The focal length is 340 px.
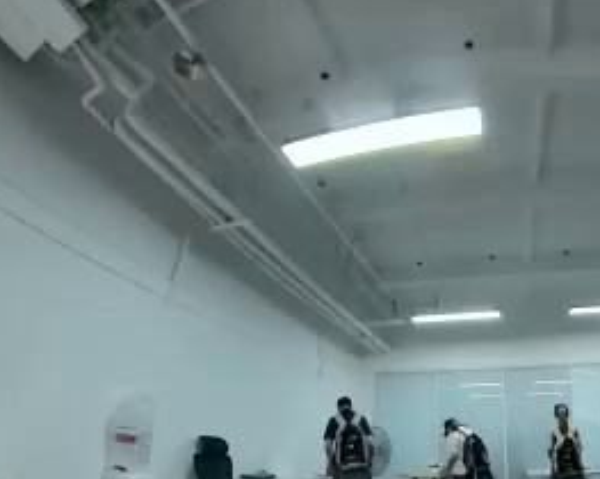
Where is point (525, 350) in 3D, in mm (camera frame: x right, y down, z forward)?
(3777, 1804, 4923)

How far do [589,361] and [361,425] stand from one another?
164.35 inches

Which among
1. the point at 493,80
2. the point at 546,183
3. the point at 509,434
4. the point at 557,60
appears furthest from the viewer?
the point at 509,434

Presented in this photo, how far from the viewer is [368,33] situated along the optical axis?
2.91 m

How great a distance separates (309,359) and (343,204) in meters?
2.33

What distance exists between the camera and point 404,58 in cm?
300.0

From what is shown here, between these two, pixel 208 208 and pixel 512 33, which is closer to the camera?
pixel 512 33

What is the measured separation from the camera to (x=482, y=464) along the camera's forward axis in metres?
3.63

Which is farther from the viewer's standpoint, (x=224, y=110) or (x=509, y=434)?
(x=509, y=434)

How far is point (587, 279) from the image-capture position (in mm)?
4449

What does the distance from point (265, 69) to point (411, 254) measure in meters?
3.37

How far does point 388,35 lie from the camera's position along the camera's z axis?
2874mm

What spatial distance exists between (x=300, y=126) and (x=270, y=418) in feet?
11.09

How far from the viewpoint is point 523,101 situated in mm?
2909

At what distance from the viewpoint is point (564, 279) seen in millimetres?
4675

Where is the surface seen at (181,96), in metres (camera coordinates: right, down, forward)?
(-1.021, -1.178, 3.157)

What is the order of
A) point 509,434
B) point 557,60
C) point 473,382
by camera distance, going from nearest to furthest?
point 557,60, point 509,434, point 473,382

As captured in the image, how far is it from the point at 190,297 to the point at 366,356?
13.639 feet

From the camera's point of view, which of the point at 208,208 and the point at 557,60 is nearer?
the point at 557,60

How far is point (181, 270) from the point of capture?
148.77 inches

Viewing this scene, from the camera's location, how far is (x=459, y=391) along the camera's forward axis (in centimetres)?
522.8

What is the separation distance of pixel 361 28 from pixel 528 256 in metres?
4.02

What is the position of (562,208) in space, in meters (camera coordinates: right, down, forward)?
(3.246, -0.601, 3.742)
